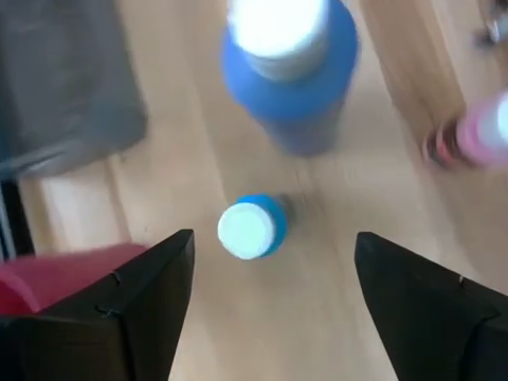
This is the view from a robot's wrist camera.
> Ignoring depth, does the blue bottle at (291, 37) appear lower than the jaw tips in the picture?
No.
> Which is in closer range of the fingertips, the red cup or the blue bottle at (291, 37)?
My pick is the blue bottle.
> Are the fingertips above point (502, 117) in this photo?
No.
